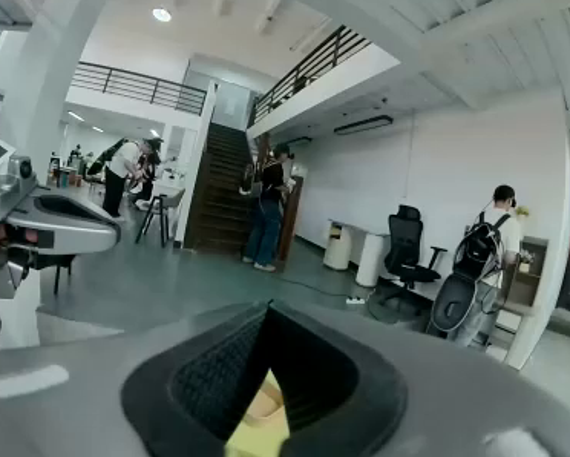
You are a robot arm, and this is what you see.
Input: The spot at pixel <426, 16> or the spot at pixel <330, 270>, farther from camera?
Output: the spot at pixel <330, 270>
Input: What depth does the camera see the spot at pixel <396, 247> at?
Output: approximately 2.5 m
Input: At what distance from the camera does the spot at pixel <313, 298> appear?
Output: approximately 2.3 m
